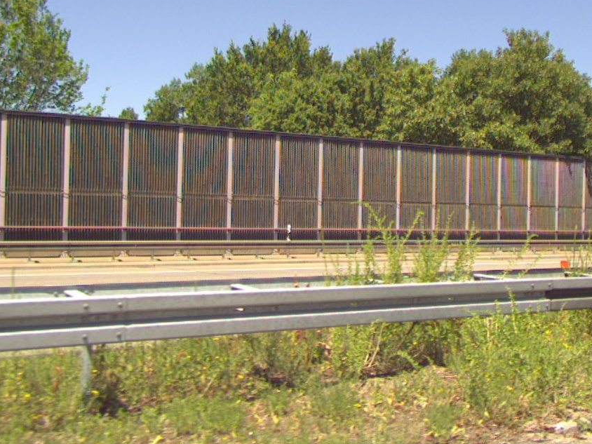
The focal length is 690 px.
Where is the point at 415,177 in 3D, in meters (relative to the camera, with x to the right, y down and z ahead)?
(5.31, -1.91, 30.72)

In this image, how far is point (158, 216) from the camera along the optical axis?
81.9 feet

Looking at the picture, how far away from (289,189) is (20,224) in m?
10.2

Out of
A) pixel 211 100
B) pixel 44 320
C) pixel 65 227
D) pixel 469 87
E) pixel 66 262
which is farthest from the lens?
pixel 211 100

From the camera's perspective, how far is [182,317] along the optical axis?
480 centimetres

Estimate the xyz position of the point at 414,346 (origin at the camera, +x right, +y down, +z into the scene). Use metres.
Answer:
(1.07, 1.07, 6.24)

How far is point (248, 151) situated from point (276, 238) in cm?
350

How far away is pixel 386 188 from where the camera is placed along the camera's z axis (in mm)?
29981

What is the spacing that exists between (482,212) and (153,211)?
16027 millimetres

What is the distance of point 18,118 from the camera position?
2244cm

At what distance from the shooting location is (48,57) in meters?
29.5

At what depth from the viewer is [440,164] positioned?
31.4m

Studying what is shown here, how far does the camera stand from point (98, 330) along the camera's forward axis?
14.8 ft

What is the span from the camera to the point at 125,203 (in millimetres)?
24374

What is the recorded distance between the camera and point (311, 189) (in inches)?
1105

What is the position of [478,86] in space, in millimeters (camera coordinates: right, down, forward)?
(9782, -6992, 36881)

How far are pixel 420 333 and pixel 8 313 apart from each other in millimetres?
3533

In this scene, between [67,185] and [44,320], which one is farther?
[67,185]

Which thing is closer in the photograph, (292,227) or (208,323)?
(208,323)

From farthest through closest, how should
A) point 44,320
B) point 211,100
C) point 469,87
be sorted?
point 211,100 > point 469,87 > point 44,320

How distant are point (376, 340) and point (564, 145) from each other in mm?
32631

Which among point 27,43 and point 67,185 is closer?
point 67,185

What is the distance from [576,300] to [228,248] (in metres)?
20.3
